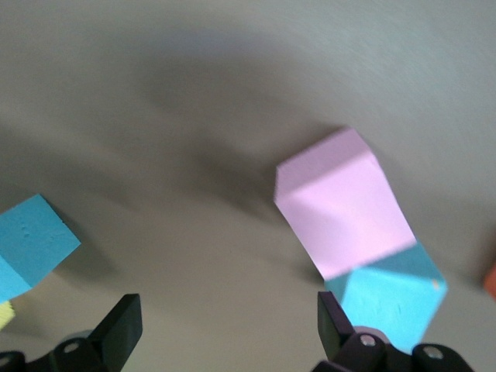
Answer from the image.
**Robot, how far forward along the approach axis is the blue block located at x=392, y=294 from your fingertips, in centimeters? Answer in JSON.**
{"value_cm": 2.2}

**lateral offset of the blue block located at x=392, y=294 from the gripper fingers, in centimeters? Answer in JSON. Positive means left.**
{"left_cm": -10.1}

